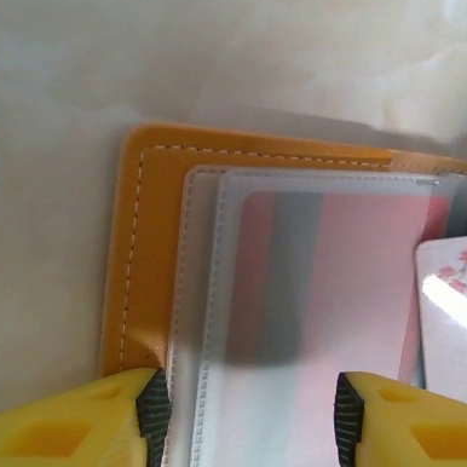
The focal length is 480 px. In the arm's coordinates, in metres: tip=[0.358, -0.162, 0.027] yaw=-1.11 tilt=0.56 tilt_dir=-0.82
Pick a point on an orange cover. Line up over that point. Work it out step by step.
Orange cover: at (160, 151)
Where the gripper would land: (239, 380)
Error right in the image ≈ -0.013 m
Error up in the image ≈ 0.048 m
Image right, in the arm's axes = (cos(yaw), sin(yaw)) = (cos(-1.11), sin(-1.11)) = (0.445, -0.896)
Image up, in the arm's axes = (-sin(yaw), cos(yaw)) = (0.896, 0.445)
Move = error right * image right + error up * image up = -0.013 * (0.445, -0.896) + 0.048 * (0.896, 0.445) = (0.037, 0.033) m
New position = tip + move = (0.358, -0.162) + (0.037, 0.033) = (0.395, -0.129) m
Distance to move = sqrt(0.037^2 + 0.033^2) = 0.050 m
Lined up before the move (within 0.02 m)? 0.050 >= 0.02, so no
